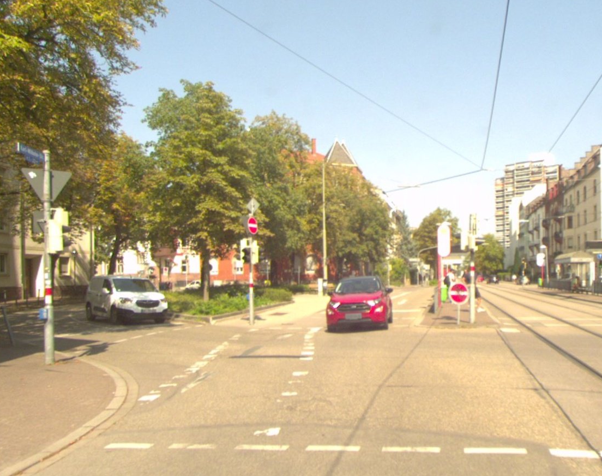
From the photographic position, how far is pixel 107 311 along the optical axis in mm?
18863

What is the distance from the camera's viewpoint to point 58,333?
1706cm

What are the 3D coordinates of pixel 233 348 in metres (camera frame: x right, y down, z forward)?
(-1.60, 2.73, 12.32)

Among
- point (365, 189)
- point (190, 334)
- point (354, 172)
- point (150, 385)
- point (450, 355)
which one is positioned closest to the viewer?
point (150, 385)

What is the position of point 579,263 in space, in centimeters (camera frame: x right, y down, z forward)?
(2020, 184, 3352)

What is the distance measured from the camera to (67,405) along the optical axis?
738 centimetres

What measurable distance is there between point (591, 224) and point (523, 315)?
5652 centimetres

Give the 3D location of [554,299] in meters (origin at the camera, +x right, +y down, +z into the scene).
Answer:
(15.69, 3.74, 28.63)

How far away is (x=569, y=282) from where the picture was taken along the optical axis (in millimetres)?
35926

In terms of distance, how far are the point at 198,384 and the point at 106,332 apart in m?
9.48

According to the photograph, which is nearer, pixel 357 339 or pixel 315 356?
pixel 315 356

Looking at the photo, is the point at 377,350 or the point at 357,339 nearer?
the point at 377,350

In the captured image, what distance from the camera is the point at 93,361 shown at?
11682mm

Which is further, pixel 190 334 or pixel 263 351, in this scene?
pixel 190 334

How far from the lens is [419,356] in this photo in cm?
972

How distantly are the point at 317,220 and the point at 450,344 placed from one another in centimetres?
3219

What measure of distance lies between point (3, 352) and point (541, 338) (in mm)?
13011

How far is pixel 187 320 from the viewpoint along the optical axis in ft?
65.4

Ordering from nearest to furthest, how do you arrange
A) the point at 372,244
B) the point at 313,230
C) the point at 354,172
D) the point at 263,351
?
the point at 263,351, the point at 313,230, the point at 372,244, the point at 354,172

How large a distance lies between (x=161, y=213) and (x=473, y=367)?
2469cm

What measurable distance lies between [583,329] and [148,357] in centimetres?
1177

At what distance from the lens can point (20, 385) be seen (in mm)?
8830

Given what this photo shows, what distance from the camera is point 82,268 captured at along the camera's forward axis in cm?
4610
